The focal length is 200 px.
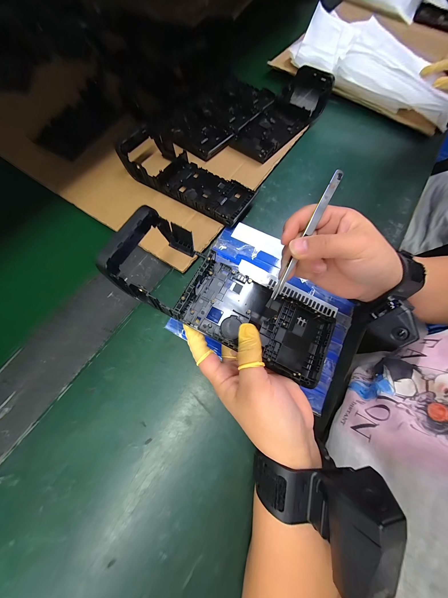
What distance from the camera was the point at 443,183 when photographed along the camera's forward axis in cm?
53.5

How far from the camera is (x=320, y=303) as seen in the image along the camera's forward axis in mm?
267

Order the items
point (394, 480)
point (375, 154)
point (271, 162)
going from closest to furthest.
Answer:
point (394, 480), point (271, 162), point (375, 154)

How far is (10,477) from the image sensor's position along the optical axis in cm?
20.9

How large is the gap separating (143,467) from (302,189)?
0.453 metres

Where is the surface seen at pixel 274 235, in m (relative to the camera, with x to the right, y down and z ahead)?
(0.077, -0.097, 0.312)

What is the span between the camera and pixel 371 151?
404 millimetres

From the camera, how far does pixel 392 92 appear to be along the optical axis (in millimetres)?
391

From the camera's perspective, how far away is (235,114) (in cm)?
40.3

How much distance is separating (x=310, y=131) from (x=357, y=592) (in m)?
0.595

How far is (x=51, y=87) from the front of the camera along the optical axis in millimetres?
415

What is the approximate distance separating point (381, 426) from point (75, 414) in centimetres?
30.2

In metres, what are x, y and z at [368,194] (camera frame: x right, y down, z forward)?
(0.255, -0.184, 0.361)

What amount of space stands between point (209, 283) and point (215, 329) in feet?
0.157

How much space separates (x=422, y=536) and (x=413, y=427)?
0.063 metres

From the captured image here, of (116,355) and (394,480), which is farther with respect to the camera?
(116,355)

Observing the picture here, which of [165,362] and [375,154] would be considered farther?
[375,154]

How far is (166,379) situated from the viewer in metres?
0.236

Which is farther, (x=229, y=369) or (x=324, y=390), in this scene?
(x=324, y=390)

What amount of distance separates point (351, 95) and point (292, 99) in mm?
124

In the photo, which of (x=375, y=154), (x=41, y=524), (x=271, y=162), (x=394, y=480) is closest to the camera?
(x=394, y=480)

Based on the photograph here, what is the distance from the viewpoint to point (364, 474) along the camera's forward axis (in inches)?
5.03

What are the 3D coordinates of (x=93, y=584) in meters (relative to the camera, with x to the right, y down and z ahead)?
(-0.117, 0.254, 0.182)
